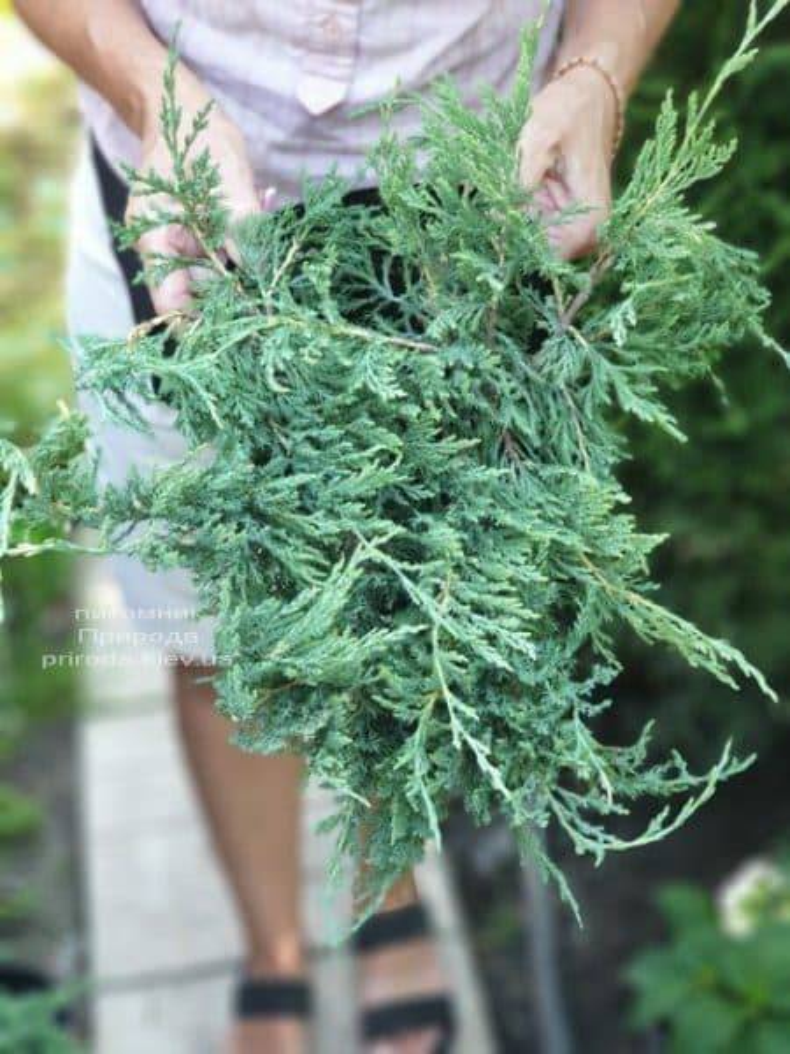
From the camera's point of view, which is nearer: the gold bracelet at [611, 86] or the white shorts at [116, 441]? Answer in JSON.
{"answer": "gold bracelet"}

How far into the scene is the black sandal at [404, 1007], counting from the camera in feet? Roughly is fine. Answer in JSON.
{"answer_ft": 8}

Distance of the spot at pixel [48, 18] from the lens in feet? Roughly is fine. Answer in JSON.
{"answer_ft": 6}

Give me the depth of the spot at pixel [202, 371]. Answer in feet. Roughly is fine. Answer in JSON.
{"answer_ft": 5}

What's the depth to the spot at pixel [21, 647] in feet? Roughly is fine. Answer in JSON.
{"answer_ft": 10}

